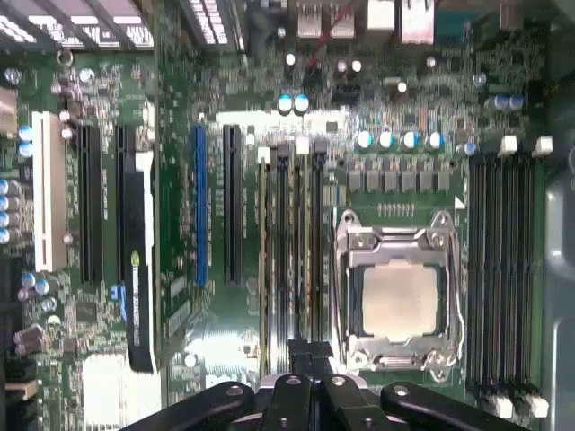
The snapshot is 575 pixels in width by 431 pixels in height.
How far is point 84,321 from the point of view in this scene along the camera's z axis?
206mm

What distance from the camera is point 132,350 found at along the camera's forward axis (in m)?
0.140

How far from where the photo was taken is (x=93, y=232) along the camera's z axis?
7.94 inches

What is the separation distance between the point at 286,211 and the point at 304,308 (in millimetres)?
58

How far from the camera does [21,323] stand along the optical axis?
0.203 metres

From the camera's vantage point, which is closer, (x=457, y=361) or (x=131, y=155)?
(x=131, y=155)

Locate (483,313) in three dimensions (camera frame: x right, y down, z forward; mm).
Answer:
(119, 56, 212)

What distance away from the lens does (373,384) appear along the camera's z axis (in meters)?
0.213

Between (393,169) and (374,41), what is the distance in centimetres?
7.1

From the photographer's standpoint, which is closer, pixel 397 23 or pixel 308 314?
pixel 397 23

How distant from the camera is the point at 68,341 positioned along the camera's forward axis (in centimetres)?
20.5

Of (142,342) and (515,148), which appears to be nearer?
(142,342)

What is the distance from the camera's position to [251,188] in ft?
0.679

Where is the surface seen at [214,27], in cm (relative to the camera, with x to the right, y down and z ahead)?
(-3.6, -9.6, 17.5)

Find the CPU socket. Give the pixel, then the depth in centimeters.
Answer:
(400,300), 20.4 centimeters

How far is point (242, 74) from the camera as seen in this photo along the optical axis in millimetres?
206

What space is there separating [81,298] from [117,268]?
1.16 inches

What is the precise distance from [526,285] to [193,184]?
0.202 m
